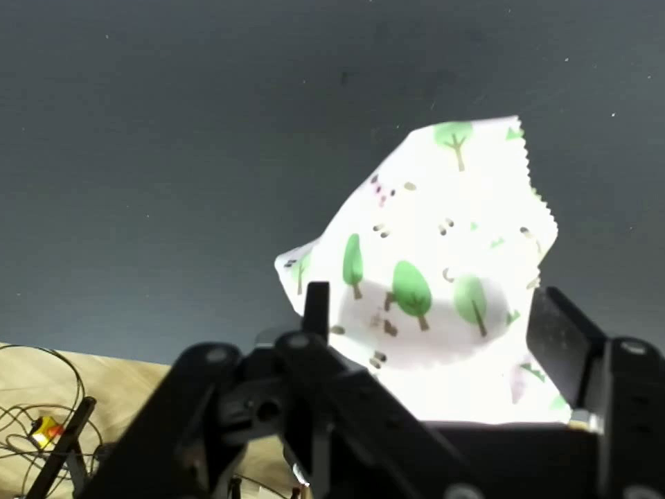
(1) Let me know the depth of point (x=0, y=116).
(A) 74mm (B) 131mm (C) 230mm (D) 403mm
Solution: (D)
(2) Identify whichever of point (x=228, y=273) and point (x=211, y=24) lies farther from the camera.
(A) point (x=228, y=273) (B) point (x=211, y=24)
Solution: (A)
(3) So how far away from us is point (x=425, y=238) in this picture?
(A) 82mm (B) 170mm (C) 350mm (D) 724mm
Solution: (B)
